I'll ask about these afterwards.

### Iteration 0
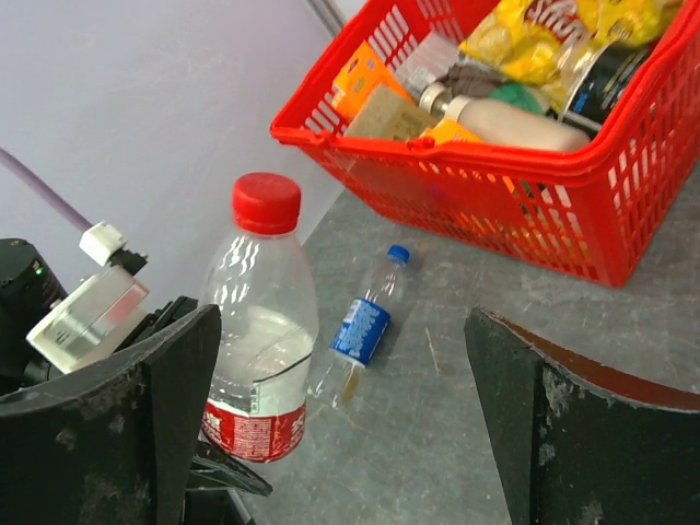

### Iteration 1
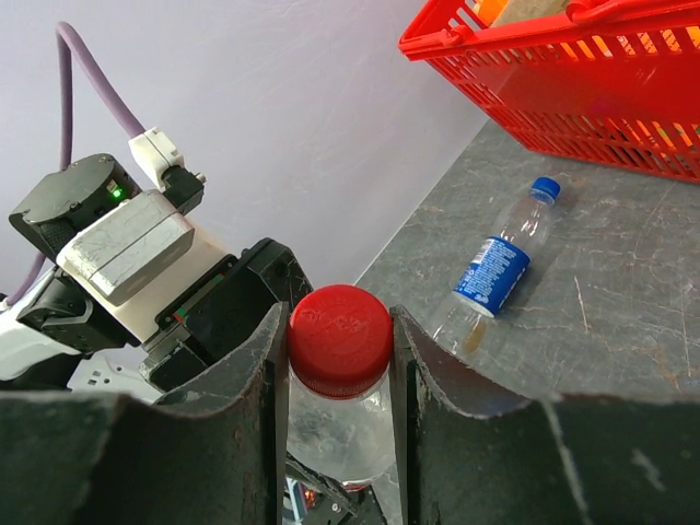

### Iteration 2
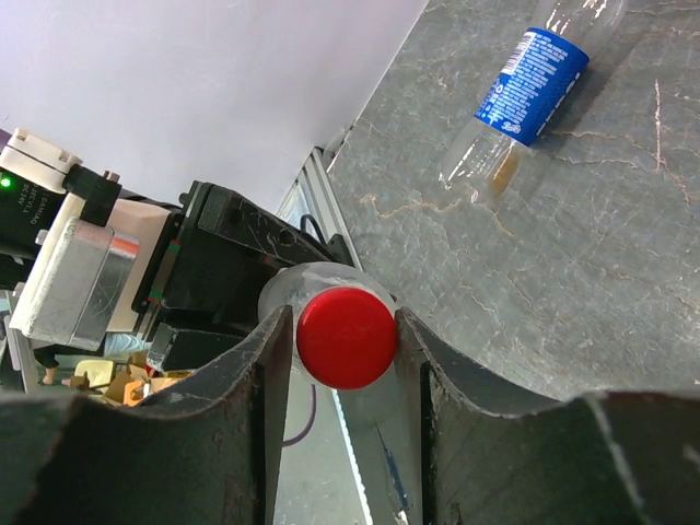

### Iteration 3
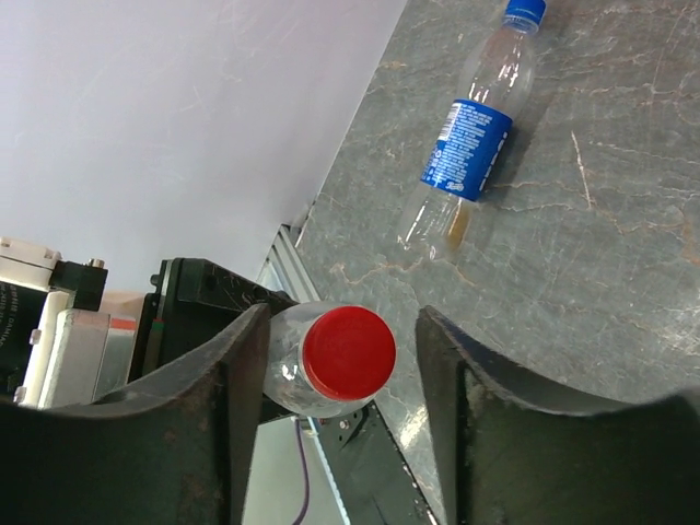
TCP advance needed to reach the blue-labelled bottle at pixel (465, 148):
0.221 meters
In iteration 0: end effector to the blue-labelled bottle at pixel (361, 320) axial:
0.212 meters
